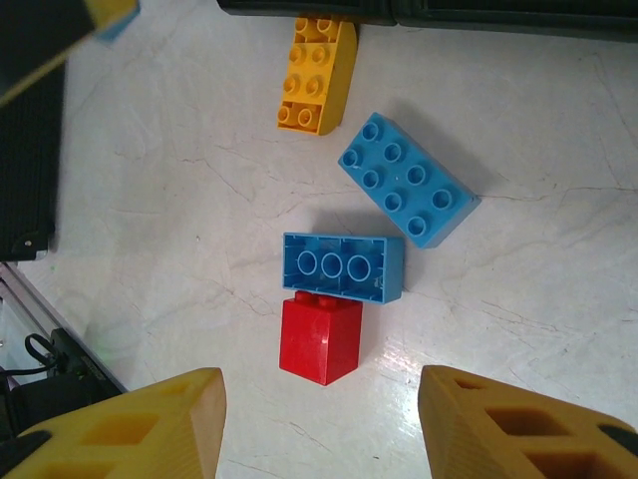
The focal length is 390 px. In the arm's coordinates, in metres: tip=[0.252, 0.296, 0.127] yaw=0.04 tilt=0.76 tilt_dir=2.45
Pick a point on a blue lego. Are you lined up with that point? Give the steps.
Blue lego: at (426, 202)
Going straight down, the gripper lands at: (460, 317)
Offset right in the image ≈ -0.009 m
Offset up in the image ≈ 0.053 m
Image right, in the arm's axes = (cos(yaw), sin(yaw)) = (cos(0.04), sin(0.04)) = (0.999, 0.040)
Image up, in the arm's axes = (-sin(yaw), cos(yaw)) = (-0.040, 0.999)
Move = offset right × image right + offset up × image up = -0.009 × (0.999, 0.040) + 0.053 × (-0.040, 0.999) = (-0.011, 0.053) m
Target = tip + move = (0.252, 0.296) + (-0.011, 0.053) = (0.241, 0.349) m
Distance to move = √((-0.011)² + 0.053²) = 0.054 m
Lined up (within 0.02 m)? 0.054 ≥ 0.02, so no
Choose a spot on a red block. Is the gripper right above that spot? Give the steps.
Red block: at (320, 324)
Going straight down, the gripper lands at: (460, 317)
Offset right in the image ≈ -0.060 m
Offset up in the image ≈ -0.005 m
Image right, in the arm's axes = (cos(yaw), sin(yaw)) = (cos(0.04), sin(0.04)) = (0.999, 0.040)
Image up, in the arm's axes = (-sin(yaw), cos(yaw)) = (-0.040, 0.999)
Move = offset right × image right + offset up × image up = -0.060 × (0.999, 0.040) + (-0.005) × (-0.040, 0.999) = (-0.060, -0.007) m
Target = tip + move = (0.252, 0.296) + (-0.060, -0.007) = (0.192, 0.289) m
Distance to move = √((-0.060)² + (-0.007)²) = 0.060 m
Lined up (within 0.02 m)? 0.060 ≥ 0.02, so no
